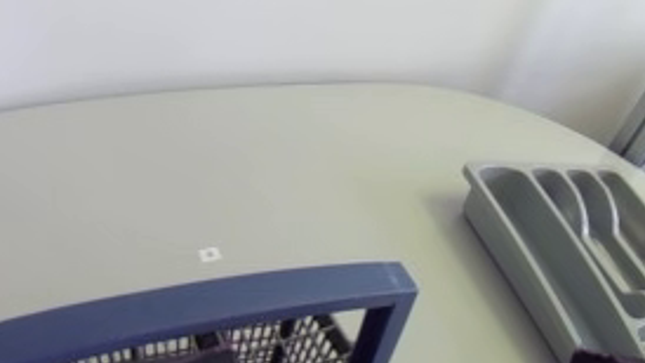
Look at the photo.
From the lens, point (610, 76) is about 43.3 inches away.
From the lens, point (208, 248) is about 18.5 inches away.
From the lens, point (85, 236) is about 17.5 inches away.
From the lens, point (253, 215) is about 20.3 inches away.
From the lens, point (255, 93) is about 26.9 inches away.
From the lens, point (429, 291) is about 19.4 inches away.
